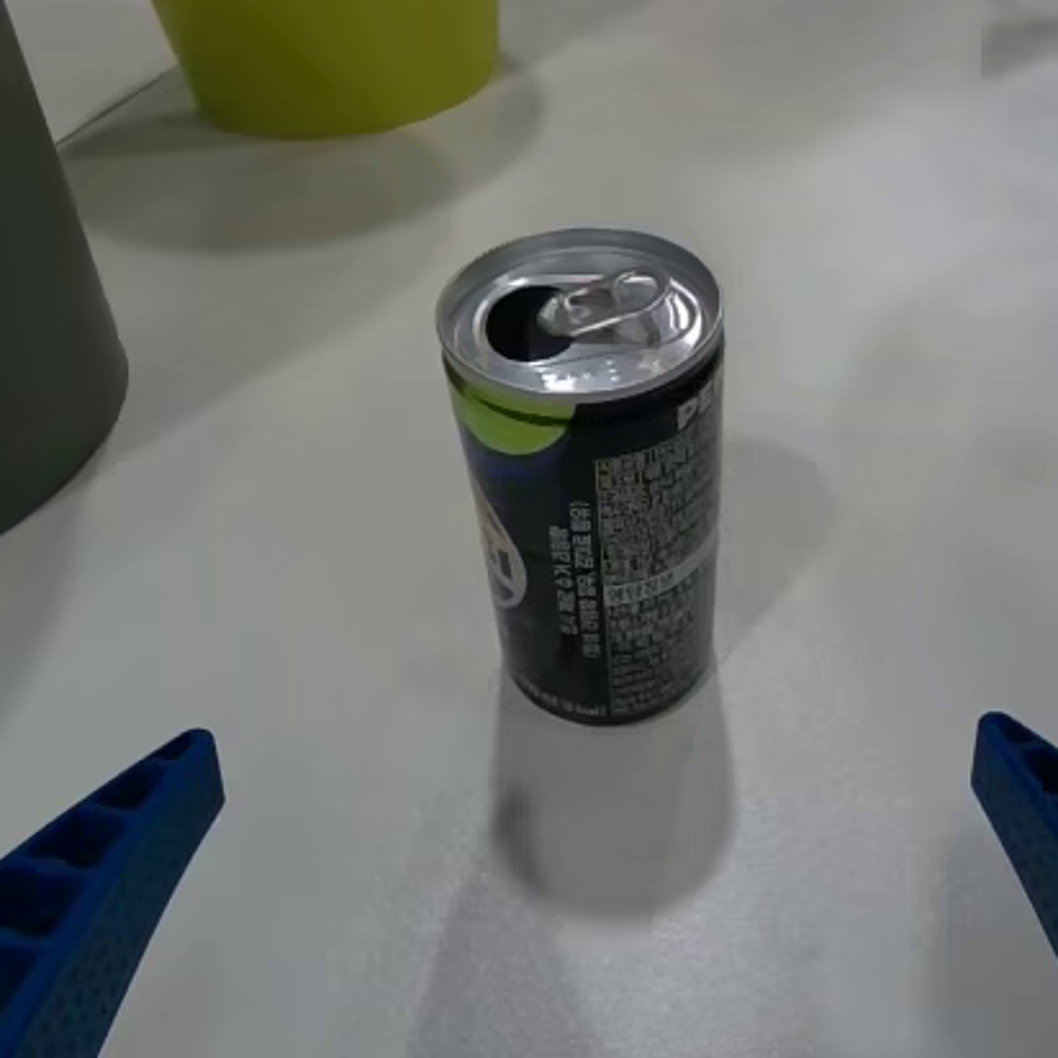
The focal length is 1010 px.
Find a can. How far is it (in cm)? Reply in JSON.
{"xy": [586, 478], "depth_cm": 17.9}
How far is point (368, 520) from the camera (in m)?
0.29
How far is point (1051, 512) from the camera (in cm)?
28.1
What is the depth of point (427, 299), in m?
0.37
